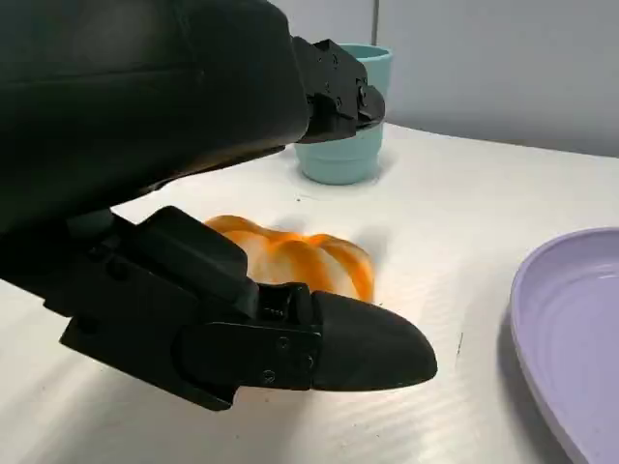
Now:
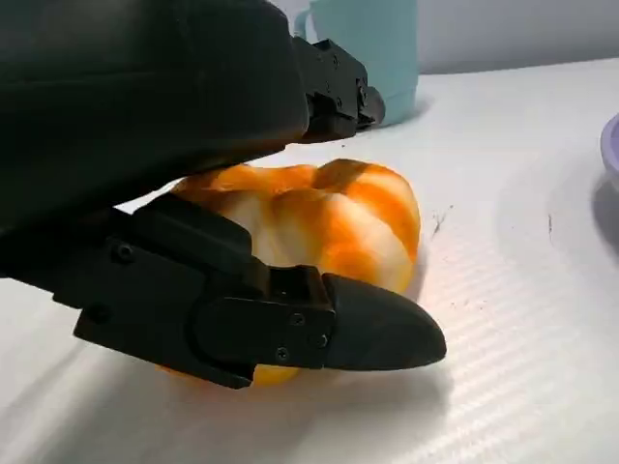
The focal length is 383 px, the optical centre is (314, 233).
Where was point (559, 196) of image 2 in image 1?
[475, 313]
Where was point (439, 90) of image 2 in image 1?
[403, 147]
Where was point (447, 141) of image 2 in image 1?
[395, 218]
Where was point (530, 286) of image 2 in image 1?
[427, 416]
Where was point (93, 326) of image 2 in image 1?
on the gripper
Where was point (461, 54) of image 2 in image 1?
[430, 112]
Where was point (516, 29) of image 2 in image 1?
[482, 102]
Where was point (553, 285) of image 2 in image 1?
[446, 419]
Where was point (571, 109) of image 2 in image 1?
[509, 206]
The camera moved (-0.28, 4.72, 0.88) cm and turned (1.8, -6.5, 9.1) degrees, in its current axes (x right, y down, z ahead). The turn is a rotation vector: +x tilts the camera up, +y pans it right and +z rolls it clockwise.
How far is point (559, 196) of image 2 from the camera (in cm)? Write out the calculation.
Same point in image 1: (475, 313)
Lens distortion: small
Without the rotation = (475, 313) rotated by (-1.8, 6.5, -9.1) degrees = (543, 299)
Parallax in y = 299 − 196 = 103 px
Pixels from centre = 299 − 233 = 66 px
Depth = (focal length × move down − pixels from centre × move ahead) / parallax = (383 × 4.72 − 66 × 0.88) / 103 = (1807.76 − 58.08) / 103 = 1749.68 / 103 = 17.0 cm
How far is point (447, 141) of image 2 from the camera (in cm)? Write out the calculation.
Same point in image 1: (395, 218)
Lens distortion: small
Without the rotation = (395, 218) rotated by (-1.8, 6.5, -9.1) degrees = (439, 213)
Parallax in y = 213 − 141 = 72 px
Pixels from centre = 213 − 233 = -20 px
Depth = (focal length × move down − pixels from centre × move ahead) / parallax = (383 × 4.72 − (-20) × 0.88) / 72 = (1807.76 − (-17.6)) / 72 = 1825.36 / 72 = 25.4 cm
